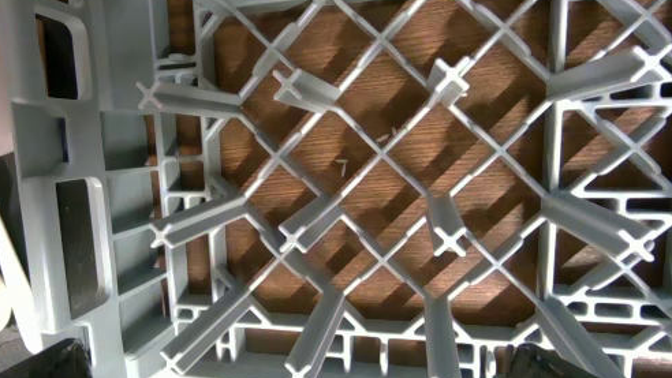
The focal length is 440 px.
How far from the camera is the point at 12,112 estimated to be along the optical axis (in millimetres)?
160

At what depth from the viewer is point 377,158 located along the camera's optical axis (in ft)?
0.74

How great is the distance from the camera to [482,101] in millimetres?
229

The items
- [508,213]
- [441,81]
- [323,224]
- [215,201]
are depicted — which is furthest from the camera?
[508,213]

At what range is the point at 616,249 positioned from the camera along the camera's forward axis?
0.464ft

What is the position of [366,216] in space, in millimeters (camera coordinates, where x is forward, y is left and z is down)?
(246, -16, 15)

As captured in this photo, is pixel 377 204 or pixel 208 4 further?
pixel 377 204

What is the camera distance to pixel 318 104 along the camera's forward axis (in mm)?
179

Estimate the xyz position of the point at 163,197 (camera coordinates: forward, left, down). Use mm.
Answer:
(245, 99, 5)

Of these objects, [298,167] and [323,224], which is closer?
[323,224]

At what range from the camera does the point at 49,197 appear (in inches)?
6.71

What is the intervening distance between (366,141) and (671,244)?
14.7cm

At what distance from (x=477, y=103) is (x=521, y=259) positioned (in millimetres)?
82

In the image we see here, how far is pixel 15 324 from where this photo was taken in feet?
0.98

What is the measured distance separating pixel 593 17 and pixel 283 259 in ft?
0.61

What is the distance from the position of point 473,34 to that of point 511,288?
5.12 inches

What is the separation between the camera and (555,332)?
7.71 inches
